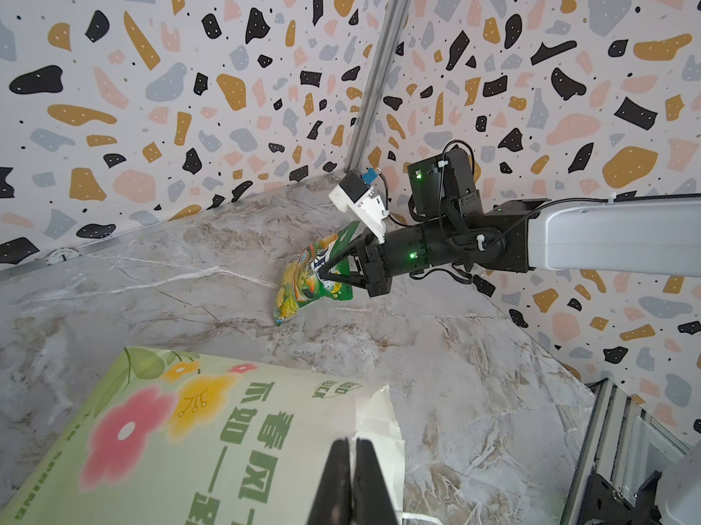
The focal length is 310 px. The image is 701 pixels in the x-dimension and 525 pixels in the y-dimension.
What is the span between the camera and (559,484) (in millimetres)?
437

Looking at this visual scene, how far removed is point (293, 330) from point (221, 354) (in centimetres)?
10.6

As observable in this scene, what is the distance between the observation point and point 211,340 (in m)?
0.43

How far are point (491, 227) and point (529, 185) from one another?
331mm

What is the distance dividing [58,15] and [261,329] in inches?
15.27

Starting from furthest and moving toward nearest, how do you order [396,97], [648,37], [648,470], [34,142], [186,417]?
1. [396,97]
2. [648,470]
3. [648,37]
4. [34,142]
5. [186,417]

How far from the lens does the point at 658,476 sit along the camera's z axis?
0.33m

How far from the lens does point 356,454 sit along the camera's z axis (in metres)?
0.08

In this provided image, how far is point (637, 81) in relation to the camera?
18.17 inches

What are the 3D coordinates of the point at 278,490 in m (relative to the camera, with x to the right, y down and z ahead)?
(-0.035, 0.104, 0.147)

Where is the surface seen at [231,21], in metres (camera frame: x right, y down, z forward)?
(-0.164, -0.312, 0.454)

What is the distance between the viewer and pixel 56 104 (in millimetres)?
375

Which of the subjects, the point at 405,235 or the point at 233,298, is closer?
the point at 405,235

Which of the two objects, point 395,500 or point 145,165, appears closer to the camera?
point 395,500

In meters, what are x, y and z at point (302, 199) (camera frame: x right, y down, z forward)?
(-0.103, -0.125, 0.685)

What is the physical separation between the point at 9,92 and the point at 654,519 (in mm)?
802

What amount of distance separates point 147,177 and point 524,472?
27.63 inches

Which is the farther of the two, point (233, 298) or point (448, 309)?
point (448, 309)

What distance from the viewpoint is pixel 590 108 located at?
1.653 ft

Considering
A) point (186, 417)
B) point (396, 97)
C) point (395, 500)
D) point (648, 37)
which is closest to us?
point (395, 500)

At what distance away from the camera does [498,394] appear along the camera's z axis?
0.51 meters

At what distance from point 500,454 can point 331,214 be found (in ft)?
1.66

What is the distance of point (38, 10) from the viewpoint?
12.85 inches
